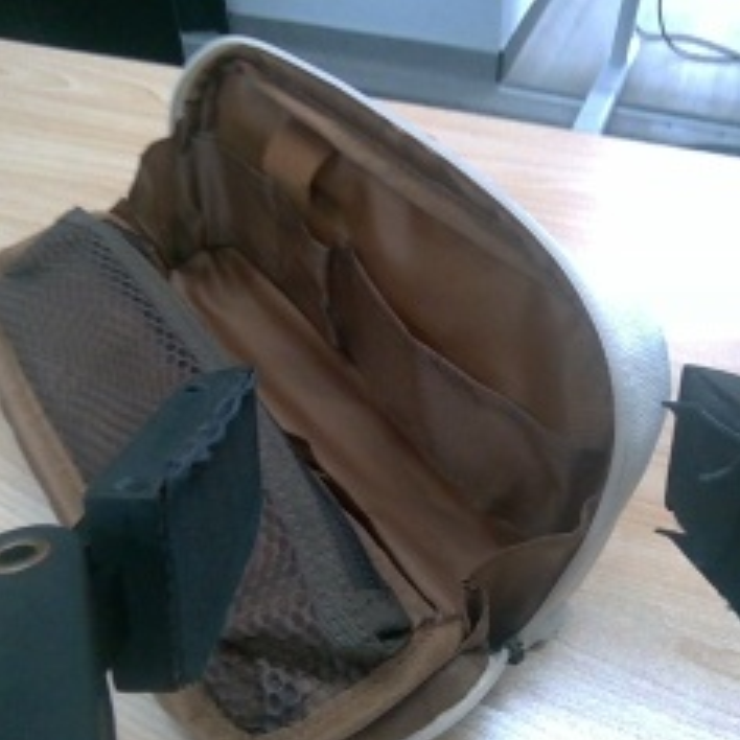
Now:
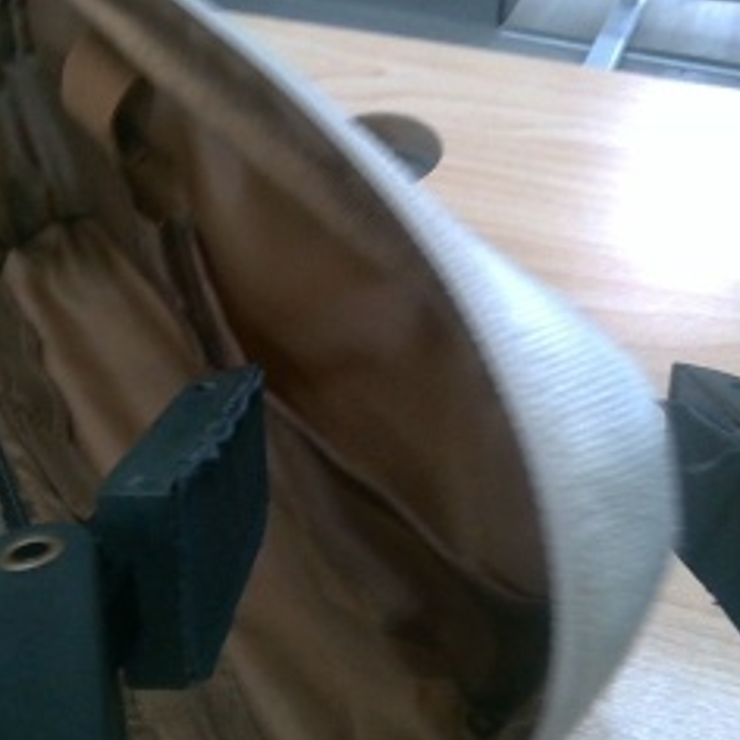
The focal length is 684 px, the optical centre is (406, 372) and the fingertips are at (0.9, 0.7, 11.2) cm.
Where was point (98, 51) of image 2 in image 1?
[299, 134]
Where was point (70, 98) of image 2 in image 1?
[273, 164]
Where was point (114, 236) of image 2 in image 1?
[251, 259]
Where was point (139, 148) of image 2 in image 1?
[319, 197]
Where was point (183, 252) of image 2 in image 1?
[339, 266]
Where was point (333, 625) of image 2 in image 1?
[440, 519]
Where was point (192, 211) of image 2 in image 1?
[353, 238]
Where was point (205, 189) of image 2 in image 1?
[372, 224]
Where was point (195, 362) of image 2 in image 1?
[324, 347]
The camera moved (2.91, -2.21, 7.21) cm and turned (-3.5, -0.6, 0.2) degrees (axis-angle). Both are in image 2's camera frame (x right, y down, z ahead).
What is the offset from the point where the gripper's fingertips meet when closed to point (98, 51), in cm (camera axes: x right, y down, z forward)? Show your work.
Same point in image 1: (299, 134)
Lens distortion: small
Corrected for the turn = (299, 134) rotated by (3.5, 0.6, -0.2) degrees = (303, 87)
Shift in x = 303 - 98 = 205 px
Pixels from centre = 303 - 406 = -103 px
Depth = (focal length * move right - pixels from centre * move ahead) / shift = (684 * 2.91 - (-103) * 7.21) / 205 = (1990.44 - (-742.63)) / 205 = 2733.07 / 205 = 13.3 cm
Right of the camera = (x - centre x) * depth / focal length = (98 - 406) * 13.3 / 684 = -6.0 cm
Down from the camera = (y - centre y) * depth / focal length = (51 - 372) * 13.3 / 684 = -6.2 cm
Offset = (right, down, depth) - fingertips = (-6.0, -6.2, 13.3) - (0.9, 0.7, 11.2) = (-6.9, -6.9, 2.1) cm
Is that point where the fingertips would close? no
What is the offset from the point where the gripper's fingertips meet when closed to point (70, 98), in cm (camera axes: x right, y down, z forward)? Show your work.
Same point in image 1: (273, 164)
Lens distortion: small
Corrected for the turn = (273, 164) rotated by (3.5, 0.6, -0.2) degrees = (277, 118)
Shift in x = 277 - 70 = 207 px
Pixels from centre = 277 - 406 = -129 px
Depth = (focal length * move right - pixels from centre * move ahead) / shift = (684 * 2.91 - (-129) * 7.21) / 207 = (1990.44 - (-930.09)) / 207 = 2920.53 / 207 = 14.1 cm
Right of the camera = (x - centre x) * depth / focal length = (70 - 406) * 14.1 / 684 = -6.9 cm
Down from the camera = (y - centre y) * depth / focal length = (98 - 372) * 14.1 / 684 = -5.6 cm
Offset = (right, down, depth) - fingertips = (-6.9, -5.6, 14.1) - (0.9, 0.7, 11.2) = (-7.8, -6.3, 2.9) cm
Is that point where the fingertips would close? no
